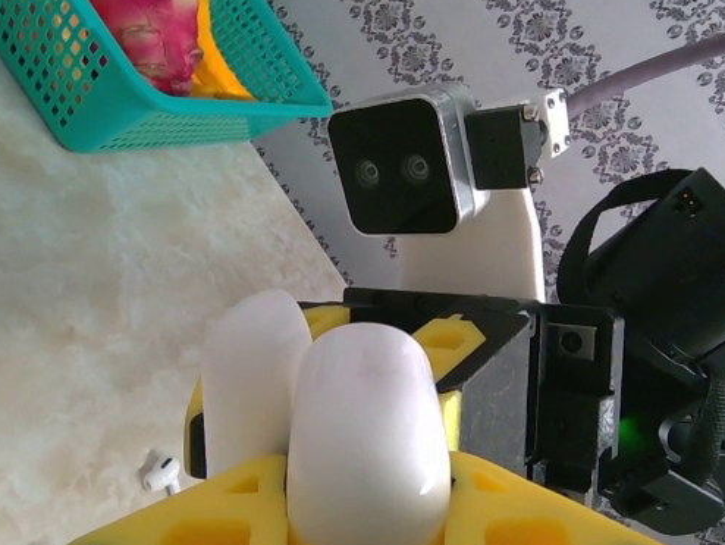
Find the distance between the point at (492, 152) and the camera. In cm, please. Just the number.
16.7

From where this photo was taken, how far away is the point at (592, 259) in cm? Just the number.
22.8

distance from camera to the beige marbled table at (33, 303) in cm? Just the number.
34.0

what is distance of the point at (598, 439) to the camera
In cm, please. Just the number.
15.2

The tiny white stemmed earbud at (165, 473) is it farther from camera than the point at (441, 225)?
yes

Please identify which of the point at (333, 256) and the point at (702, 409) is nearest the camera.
point at (702, 409)

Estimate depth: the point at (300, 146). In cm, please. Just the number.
76.7

